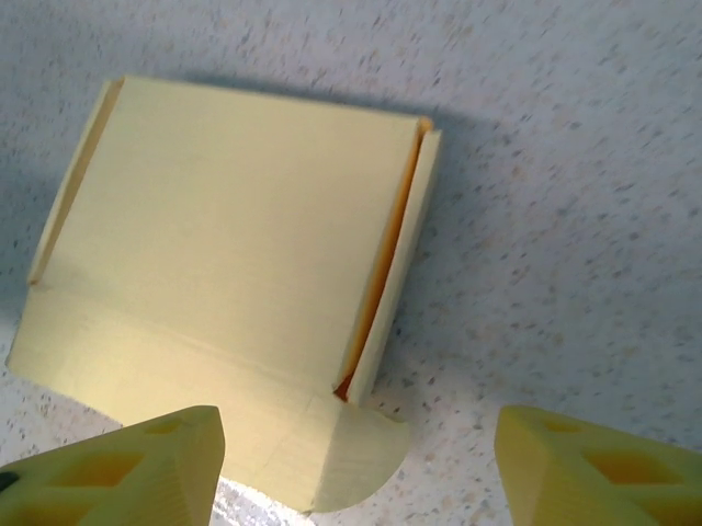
Please report the distance between the lens and the point at column 672, row 196.

0.167 metres.

How far from the camera would you say the paper box at pixel column 221, row 264 is?

0.163 metres.

Tell me the distance between the camera and the point at column 648, row 247.

0.165 metres.

The point at column 426, row 293 vs the point at column 359, row 329: is the first one farther from the camera?

Yes.

depth from camera for the point at column 246, row 18

0.241 metres.

Given 0.08 metres, is the point at column 451, row 324 nearer the camera than that?

No.

